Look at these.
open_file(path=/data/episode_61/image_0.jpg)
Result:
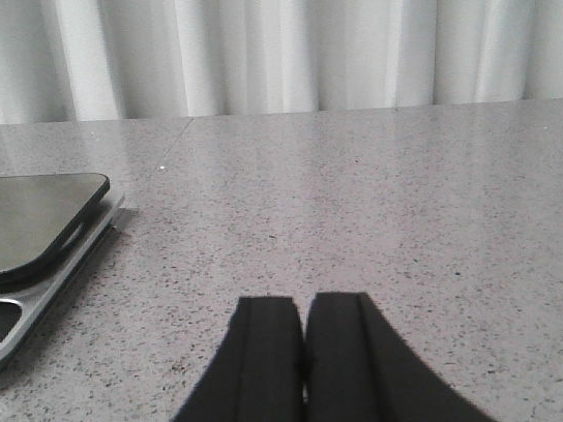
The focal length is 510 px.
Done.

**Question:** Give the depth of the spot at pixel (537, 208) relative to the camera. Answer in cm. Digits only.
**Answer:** 37.8

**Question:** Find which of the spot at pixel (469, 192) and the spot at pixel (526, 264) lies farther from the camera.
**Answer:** spot at pixel (469, 192)

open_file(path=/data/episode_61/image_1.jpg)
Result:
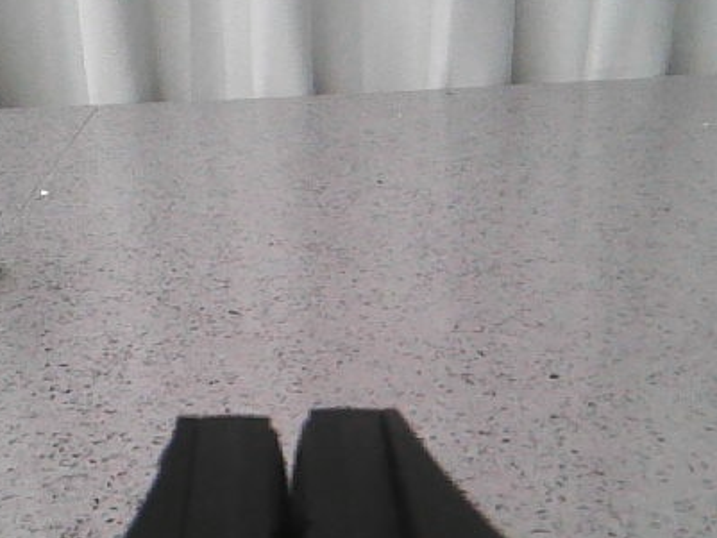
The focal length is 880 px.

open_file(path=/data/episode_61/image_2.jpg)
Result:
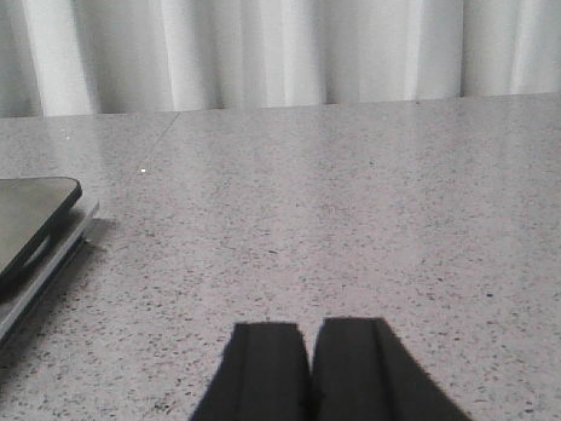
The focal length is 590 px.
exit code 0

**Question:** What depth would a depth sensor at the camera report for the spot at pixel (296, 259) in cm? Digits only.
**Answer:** 35.0

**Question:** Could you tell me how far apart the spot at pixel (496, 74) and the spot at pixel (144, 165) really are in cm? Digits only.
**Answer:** 42.1

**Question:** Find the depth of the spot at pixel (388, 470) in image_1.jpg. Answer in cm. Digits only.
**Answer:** 9.5

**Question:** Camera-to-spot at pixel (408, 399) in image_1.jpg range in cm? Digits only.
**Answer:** 30.2

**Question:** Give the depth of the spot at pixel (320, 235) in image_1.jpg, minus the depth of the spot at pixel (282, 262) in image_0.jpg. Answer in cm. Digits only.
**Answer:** 10.3

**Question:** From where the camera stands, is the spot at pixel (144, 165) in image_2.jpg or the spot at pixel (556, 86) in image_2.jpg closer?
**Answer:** spot at pixel (144, 165) in image_2.jpg

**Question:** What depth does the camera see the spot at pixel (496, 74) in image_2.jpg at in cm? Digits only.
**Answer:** 68.8

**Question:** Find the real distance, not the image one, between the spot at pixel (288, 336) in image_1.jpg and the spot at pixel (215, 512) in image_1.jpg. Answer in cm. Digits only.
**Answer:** 25.5

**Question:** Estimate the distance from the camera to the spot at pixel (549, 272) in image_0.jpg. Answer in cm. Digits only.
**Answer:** 30.1

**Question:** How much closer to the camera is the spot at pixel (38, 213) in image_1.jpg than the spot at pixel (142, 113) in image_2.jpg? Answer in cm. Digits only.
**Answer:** 23.8

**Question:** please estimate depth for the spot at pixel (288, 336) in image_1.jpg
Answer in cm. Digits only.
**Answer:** 34.0

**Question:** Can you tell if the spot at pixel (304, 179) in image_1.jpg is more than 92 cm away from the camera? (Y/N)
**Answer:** N

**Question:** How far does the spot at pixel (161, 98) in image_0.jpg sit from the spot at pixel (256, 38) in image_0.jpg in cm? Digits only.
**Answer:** 15.8

